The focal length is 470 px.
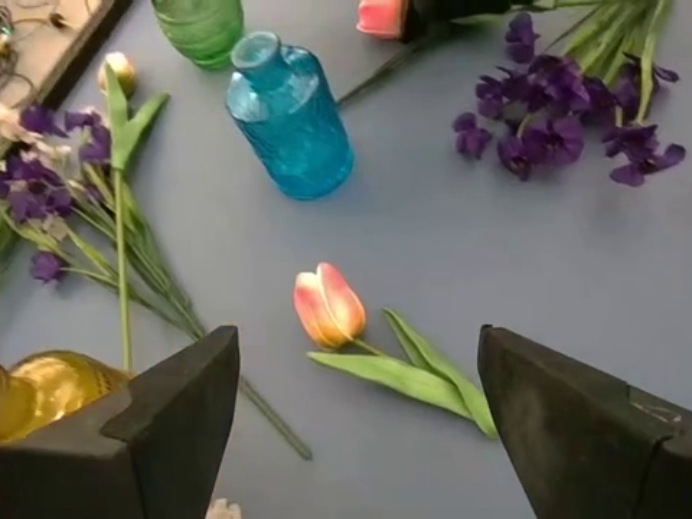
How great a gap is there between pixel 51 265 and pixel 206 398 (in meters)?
0.33

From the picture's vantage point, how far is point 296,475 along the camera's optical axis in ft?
0.84

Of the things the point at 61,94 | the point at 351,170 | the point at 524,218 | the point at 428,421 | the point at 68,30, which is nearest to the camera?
the point at 428,421

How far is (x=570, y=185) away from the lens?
0.965ft

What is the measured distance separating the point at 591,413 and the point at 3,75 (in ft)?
9.25

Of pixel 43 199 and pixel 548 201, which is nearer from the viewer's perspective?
pixel 548 201

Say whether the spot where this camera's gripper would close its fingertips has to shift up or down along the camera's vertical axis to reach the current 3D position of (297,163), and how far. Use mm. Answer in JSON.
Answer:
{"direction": "up", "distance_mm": 82}

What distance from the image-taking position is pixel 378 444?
254 mm

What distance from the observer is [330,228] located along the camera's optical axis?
32.1cm

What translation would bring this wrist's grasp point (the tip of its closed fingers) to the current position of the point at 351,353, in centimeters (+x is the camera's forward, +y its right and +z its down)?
(16.4, -0.1, 3.5)

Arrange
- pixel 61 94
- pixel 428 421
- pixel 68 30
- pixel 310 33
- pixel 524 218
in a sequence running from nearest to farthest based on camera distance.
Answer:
1. pixel 428 421
2. pixel 524 218
3. pixel 310 33
4. pixel 61 94
5. pixel 68 30

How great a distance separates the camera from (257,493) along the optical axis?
25.6 centimetres

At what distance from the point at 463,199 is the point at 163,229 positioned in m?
0.23

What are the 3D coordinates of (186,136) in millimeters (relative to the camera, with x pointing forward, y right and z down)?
(397, -138, -107)

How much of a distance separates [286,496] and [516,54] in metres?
0.33

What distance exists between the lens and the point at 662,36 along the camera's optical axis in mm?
326

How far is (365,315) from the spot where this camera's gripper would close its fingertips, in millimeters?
158

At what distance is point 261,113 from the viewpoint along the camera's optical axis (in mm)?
269

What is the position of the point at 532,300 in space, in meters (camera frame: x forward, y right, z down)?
(0.269, 0.105, 0.023)

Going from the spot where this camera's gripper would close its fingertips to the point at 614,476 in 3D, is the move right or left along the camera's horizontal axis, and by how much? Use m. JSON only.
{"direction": "right", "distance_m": 0.034}

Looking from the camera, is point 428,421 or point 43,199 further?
point 43,199

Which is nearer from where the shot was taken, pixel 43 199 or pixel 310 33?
pixel 43 199

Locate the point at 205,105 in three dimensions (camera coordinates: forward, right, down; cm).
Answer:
(40.8, -12.5, -13.6)

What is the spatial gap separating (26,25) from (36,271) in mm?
2695

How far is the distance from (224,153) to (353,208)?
0.13 metres

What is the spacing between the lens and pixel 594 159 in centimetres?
29.8

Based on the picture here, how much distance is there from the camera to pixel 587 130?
1.009 feet
